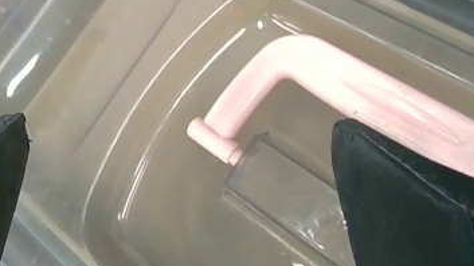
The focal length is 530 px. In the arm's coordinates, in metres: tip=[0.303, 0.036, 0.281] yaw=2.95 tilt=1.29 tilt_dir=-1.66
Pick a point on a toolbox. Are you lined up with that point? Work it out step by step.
Toolbox: pixel (187, 261)
Where the gripper would land if it went straight down: (229, 166)
Gap right in the picture: about -0.018 m
Gap up in the picture: about -0.033 m
Picture right, in the arm's axes = (cos(yaw), sin(yaw)) = (cos(2.95), sin(2.95)) = (-0.982, 0.190)
Picture up, in the arm's axes = (-sin(yaw), cos(yaw)) = (-0.190, -0.982)
Move = gap right * picture right + gap up * picture up = -0.018 * (-0.982, 0.190) + (-0.033) * (-0.190, -0.982) = (0.024, 0.029) m
New position = tip + move = (0.303, 0.036) + (0.024, 0.029) = (0.327, 0.065) m
Distance to move = sqrt(0.024^2 + 0.029^2) = 0.038 m
Lined up (within 0.02 m)? 0.038 >= 0.02, so no
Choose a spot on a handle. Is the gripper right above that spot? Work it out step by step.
Handle: pixel (360, 92)
Where the gripper would land if it went straight down: (229, 166)
Gap right in the picture: about 0.050 m
Gap up in the picture: about 0.022 m
Picture right, in the arm's axes = (cos(yaw), sin(yaw)) = (cos(2.95), sin(2.95)) = (-0.982, 0.190)
Picture up, in the arm's axes = (-sin(yaw), cos(yaw)) = (-0.190, -0.982)
Move = gap right * picture right + gap up * picture up = 0.050 * (-0.982, 0.190) + 0.022 * (-0.190, -0.982) = (-0.053, -0.012) m
New position = tip + move = (0.303, 0.036) + (-0.053, -0.012) = (0.250, 0.024) m
Distance to move = sqrt((-0.053)^2 + (-0.012)^2) = 0.054 m
Lined up (within 0.02 m)? 0.054 >= 0.02, so no
